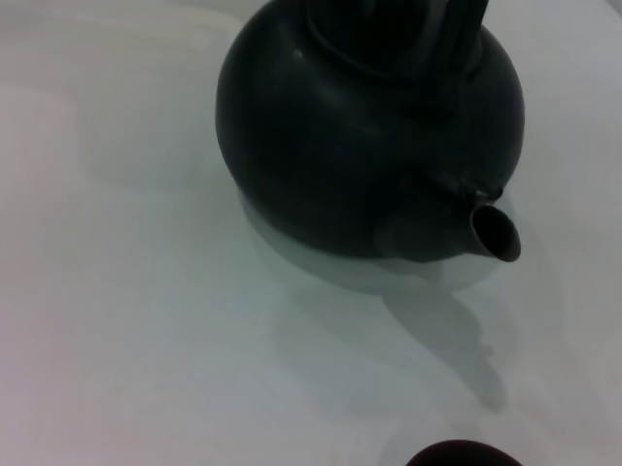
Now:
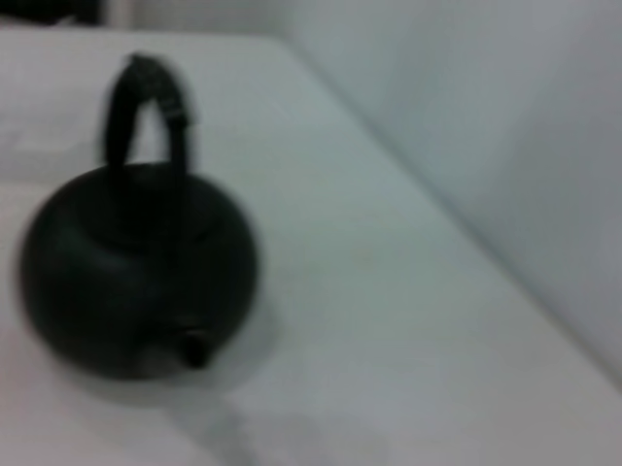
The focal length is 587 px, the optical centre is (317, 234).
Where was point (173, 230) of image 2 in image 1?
[454, 55]
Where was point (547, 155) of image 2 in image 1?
out of view
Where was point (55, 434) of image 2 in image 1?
[256, 302]
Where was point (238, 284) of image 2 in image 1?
[504, 150]
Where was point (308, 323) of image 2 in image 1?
[549, 217]
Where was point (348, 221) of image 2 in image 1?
[593, 96]
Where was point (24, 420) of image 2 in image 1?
[221, 281]
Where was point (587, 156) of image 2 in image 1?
out of view
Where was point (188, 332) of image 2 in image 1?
[478, 201]
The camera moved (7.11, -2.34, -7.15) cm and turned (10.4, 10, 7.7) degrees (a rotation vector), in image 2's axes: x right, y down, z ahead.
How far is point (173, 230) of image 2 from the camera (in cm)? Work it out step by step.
Match in image 1: (454, 55)
Lens distortion: small
With the camera's turn undone = (454, 55) rotated by (-10.4, -10, -7.7) degrees = (329, 160)
Shift in x = 329 − 173 = 156 px
Pixels from centre = 329 − 317 = 12 px
Depth = (focal length × move right − pixels from centre × move ahead) ÷ shift = (587 × 7.11 − 12 × (-7.15)) ÷ 156 = (4173.57 − (-85.8)) ÷ 156 = 4259.37 ÷ 156 = 27.3 cm
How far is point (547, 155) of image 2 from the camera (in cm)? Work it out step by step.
Match in image 1: out of view, so can't triangulate
Depth ≈ 41.4 cm
